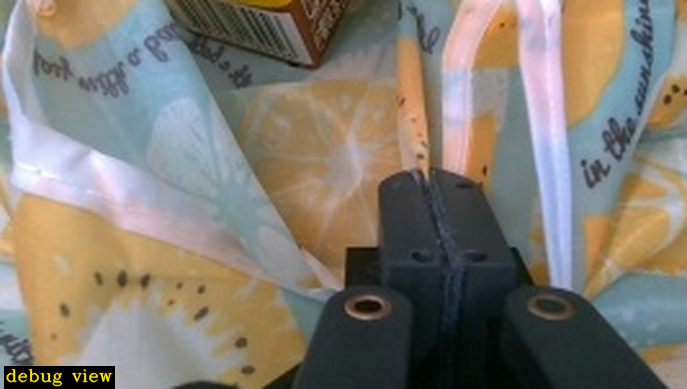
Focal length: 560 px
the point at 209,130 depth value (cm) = 10
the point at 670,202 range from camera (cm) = 10
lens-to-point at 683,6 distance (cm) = 10
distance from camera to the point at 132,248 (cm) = 11
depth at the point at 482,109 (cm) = 9
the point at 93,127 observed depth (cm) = 11
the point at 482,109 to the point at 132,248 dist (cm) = 7
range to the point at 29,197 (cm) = 10
